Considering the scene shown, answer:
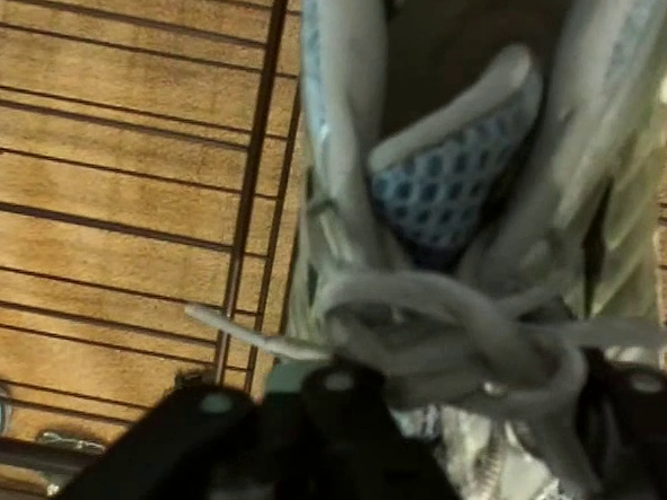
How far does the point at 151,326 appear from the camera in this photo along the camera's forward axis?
1.813ft

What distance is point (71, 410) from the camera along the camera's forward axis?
559 mm

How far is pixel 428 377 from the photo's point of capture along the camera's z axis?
137 millimetres

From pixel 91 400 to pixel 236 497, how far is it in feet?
1.56

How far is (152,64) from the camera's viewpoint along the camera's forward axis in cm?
52.6

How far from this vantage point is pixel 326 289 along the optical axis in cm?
15.0

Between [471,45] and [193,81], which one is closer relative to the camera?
[471,45]

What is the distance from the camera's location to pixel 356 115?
0.15m

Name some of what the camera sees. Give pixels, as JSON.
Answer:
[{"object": "tied laces", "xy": [462, 333]}]

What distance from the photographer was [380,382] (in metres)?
0.13

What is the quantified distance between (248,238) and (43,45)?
18.1 centimetres

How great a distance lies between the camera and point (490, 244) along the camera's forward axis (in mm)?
152

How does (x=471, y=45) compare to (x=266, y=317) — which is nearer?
(x=471, y=45)

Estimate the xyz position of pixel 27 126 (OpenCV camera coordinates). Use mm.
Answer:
(-201, -81, 533)

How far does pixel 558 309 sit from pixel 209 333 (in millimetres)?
419

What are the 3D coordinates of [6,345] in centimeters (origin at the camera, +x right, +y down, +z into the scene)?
(-22.4, 6.6, 55.5)

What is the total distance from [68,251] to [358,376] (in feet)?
1.49

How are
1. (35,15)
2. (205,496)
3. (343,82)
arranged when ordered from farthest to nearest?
(35,15), (343,82), (205,496)
